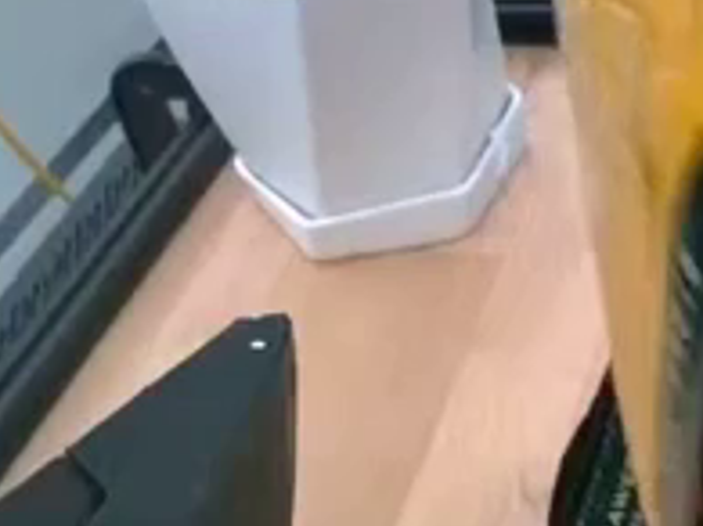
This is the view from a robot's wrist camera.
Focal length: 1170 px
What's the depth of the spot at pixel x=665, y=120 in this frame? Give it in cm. Approximately 8.3 cm.
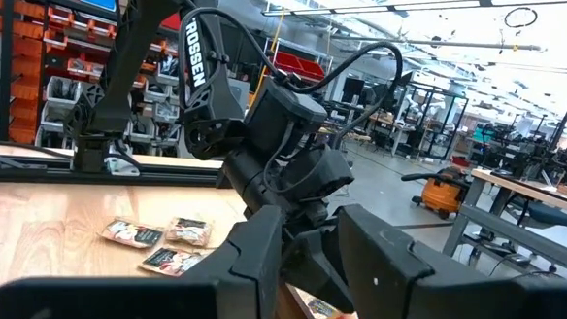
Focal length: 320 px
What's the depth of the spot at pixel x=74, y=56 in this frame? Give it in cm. Approximately 194.3 cm.
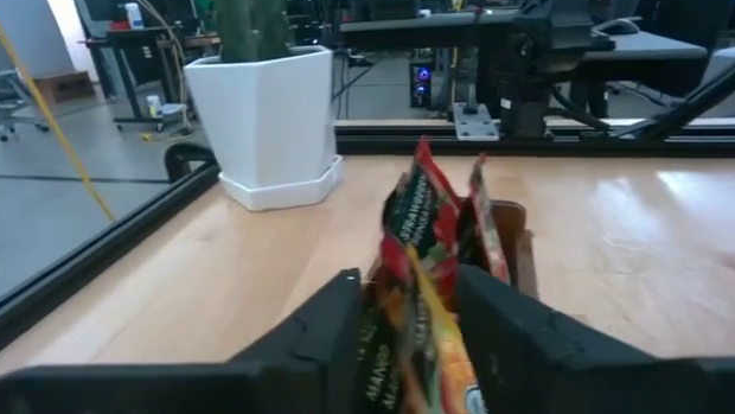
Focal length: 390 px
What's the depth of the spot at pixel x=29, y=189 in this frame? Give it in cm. Approximately 273.5 cm.
